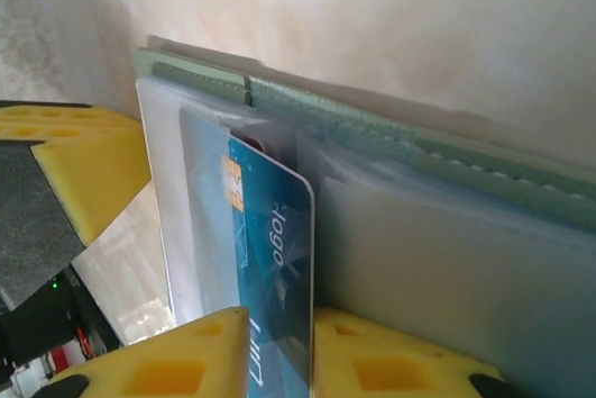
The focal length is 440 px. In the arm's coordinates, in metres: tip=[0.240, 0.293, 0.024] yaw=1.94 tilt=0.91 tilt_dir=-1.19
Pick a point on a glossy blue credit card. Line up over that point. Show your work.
Glossy blue credit card: pixel (268, 246)
Going straight down, the gripper lands at: (280, 328)
Error right in the picture ≈ -0.005 m
Error up in the picture ≈ 0.017 m
Picture right, in the arm's axes = (cos(yaw), sin(yaw)) = (cos(1.94), sin(1.94)) = (-0.361, 0.933)
Picture up, in the arm's axes = (-sin(yaw), cos(yaw)) = (-0.933, -0.361)
Move = error right · picture right + error up · picture up = -0.005 · (-0.361, 0.933) + 0.017 · (-0.933, -0.361) = (-0.014, -0.011) m
Goal = tip + move = (0.240, 0.293) + (-0.014, -0.011) = (0.226, 0.282) m
Length of the move = √((-0.014)² + (-0.011)²) = 0.018 m
Lined up already (within 0.02 m)? 0.018 < 0.02, so yes
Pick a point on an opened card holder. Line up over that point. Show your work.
Opened card holder: pixel (423, 151)
Going straight down, the gripper lands at: (280, 328)
Error right in the picture ≈ 0.018 m
Error up in the picture ≈ 0.043 m
Picture right, in the arm's axes = (cos(yaw), sin(yaw)) = (cos(1.94), sin(1.94)) = (-0.361, 0.933)
Picture up, in the arm's axes = (-sin(yaw), cos(yaw)) = (-0.933, -0.361)
Move = error right · picture right + error up · picture up = 0.018 · (-0.361, 0.933) + 0.043 · (-0.933, -0.361) = (-0.047, 0.001) m
Goal = tip + move = (0.240, 0.293) + (-0.047, 0.001) = (0.193, 0.294) m
Length of the move = √((-0.047)² + 0.001²) = 0.047 m
Lined up already (within 0.02 m)? 0.047 ≥ 0.02, so no
